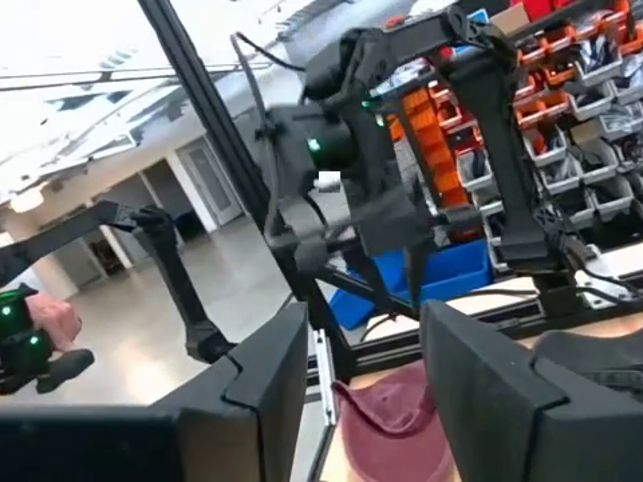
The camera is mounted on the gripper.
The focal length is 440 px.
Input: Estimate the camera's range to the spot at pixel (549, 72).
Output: 199.9 cm
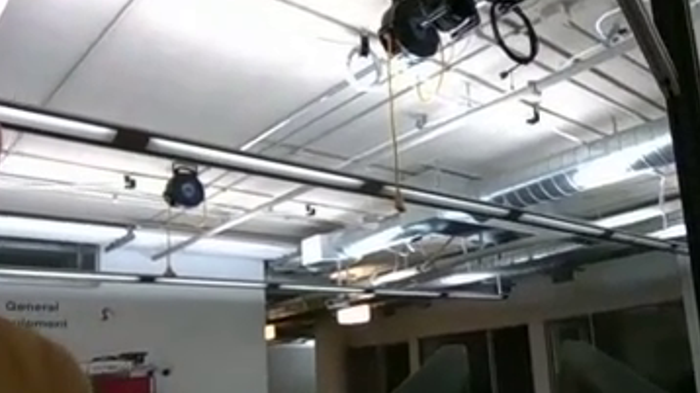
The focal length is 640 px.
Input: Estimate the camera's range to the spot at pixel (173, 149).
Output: 280.7 cm
